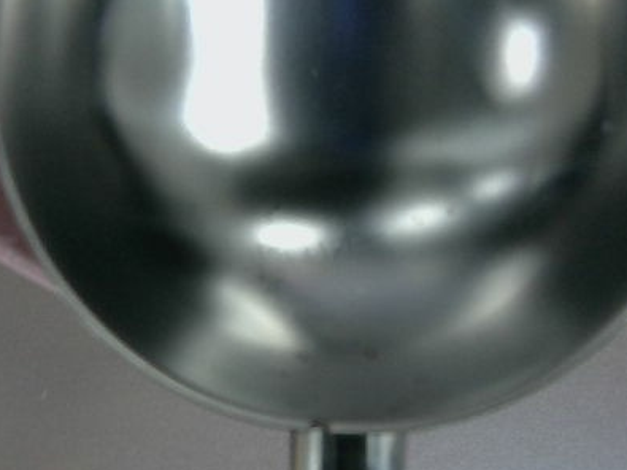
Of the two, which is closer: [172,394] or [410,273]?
[410,273]

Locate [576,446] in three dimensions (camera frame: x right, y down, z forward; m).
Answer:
(0.086, 0.069, 0.246)

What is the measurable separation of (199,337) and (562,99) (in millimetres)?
74

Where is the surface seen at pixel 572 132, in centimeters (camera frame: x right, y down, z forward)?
(4.4, -1.8, 12.9)

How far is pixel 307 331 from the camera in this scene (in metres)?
0.120

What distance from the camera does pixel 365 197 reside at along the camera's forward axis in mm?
127

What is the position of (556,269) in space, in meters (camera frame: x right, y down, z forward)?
(0.041, 0.006, 0.127)

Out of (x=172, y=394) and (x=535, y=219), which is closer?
(x=535, y=219)

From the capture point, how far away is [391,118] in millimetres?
129

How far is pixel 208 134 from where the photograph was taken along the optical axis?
0.417 feet

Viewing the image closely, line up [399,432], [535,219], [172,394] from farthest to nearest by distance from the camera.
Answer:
[172,394], [535,219], [399,432]

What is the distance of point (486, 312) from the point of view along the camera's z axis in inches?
4.93

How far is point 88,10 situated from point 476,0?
2.65 inches

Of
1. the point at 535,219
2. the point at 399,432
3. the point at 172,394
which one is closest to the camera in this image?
the point at 399,432

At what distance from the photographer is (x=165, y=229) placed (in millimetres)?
123

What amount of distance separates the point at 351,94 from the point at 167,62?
3.3 centimetres

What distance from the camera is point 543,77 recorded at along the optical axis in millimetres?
129

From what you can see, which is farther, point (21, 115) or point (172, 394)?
point (172, 394)

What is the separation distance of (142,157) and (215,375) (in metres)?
0.039

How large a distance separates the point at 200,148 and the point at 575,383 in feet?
0.537

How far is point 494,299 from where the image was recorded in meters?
0.126

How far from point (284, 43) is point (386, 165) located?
2.8 centimetres

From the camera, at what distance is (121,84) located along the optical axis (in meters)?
0.123
